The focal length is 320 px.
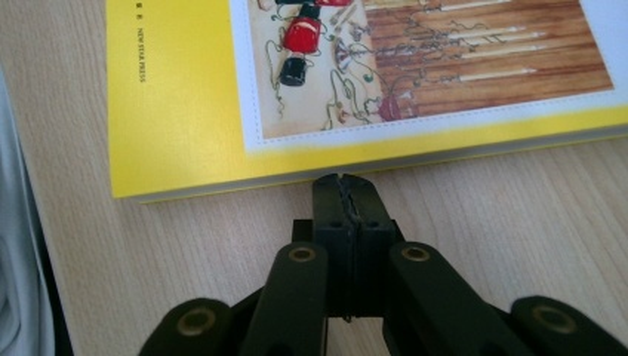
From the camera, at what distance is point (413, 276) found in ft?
0.203

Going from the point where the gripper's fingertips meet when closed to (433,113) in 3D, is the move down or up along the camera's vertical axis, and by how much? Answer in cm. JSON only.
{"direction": "up", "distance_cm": 2.7}

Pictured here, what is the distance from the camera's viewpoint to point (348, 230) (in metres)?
0.074

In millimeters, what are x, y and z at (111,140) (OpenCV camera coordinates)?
(-63, -12, 100)

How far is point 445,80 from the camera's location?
10.4cm

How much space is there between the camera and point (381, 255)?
0.075 m

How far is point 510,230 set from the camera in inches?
4.48

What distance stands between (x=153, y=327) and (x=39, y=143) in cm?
7.6

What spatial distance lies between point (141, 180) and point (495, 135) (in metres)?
0.110

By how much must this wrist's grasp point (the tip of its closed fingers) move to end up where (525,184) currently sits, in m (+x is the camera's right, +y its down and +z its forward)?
(0.068, -0.004, 0.004)

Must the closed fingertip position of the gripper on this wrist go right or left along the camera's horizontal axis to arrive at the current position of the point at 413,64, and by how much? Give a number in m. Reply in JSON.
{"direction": "right", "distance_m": 0.024}

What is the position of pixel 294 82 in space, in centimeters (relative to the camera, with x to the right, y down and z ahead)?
(-0.6, -3.1, 10.4)

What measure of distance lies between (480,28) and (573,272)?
0.296ft

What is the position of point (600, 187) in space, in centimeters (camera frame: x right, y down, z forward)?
(10.5, 0.4, 11.7)

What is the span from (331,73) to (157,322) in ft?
0.323

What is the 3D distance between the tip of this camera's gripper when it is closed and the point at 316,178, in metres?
0.017

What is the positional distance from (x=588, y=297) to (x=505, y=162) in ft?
0.175

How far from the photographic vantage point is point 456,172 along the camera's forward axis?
117 mm

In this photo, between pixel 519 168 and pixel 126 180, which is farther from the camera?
pixel 519 168

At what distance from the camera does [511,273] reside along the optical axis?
0.112m

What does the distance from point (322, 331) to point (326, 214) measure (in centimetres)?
3.4

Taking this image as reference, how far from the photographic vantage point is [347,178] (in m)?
0.094

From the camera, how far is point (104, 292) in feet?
0.344
